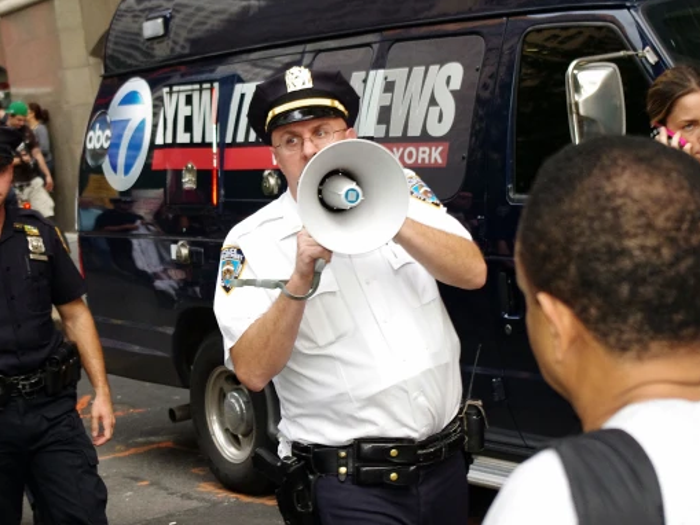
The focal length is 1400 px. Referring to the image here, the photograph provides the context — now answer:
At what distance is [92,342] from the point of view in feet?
16.5

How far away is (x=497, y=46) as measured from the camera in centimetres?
540

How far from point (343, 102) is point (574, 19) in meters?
1.86

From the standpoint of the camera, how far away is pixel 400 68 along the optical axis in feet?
19.1

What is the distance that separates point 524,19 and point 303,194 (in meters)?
2.41

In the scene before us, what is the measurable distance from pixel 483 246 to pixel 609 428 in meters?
3.76

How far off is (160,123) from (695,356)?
5.87 m

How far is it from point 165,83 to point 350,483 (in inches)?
170

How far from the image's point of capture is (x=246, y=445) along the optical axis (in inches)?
270

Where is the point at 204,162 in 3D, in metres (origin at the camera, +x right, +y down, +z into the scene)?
(-0.71, -0.49, 6.87)

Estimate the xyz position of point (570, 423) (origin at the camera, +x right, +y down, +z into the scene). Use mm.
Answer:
(806, 592, 5166)

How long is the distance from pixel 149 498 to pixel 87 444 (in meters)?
2.32

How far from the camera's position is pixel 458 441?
3.56 m

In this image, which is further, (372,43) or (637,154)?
(372,43)

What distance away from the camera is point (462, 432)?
11.8 ft

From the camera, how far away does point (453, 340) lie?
3566 millimetres

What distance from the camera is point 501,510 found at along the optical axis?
1.60 metres

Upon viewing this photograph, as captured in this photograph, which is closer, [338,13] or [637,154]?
[637,154]

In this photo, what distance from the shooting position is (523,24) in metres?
5.32

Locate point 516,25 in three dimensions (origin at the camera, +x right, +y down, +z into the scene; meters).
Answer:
(0.63, -0.90, 5.34)

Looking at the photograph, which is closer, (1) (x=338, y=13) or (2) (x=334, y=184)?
(2) (x=334, y=184)

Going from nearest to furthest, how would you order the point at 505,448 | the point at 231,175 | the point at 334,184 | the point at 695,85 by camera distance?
the point at 334,184 < the point at 695,85 < the point at 505,448 < the point at 231,175

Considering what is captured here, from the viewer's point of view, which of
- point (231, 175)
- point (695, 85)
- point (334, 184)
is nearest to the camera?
point (334, 184)
